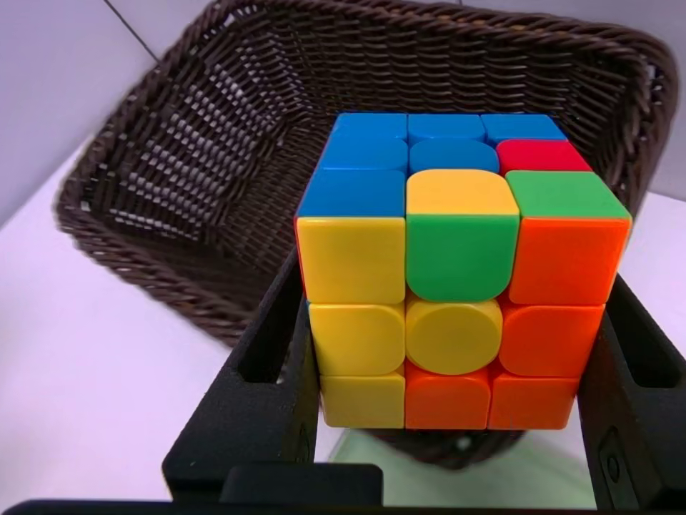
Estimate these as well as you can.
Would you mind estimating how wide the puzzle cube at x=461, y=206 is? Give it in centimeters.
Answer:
Around 1.9 centimeters.
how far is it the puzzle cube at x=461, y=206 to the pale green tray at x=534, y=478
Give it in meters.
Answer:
Around 0.191 meters.
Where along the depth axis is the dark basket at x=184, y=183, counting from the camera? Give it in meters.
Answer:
Around 0.325 meters.
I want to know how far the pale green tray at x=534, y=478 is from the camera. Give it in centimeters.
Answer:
Around 22.5 centimeters.
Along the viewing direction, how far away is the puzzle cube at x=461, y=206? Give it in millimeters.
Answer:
Around 83 millimeters.
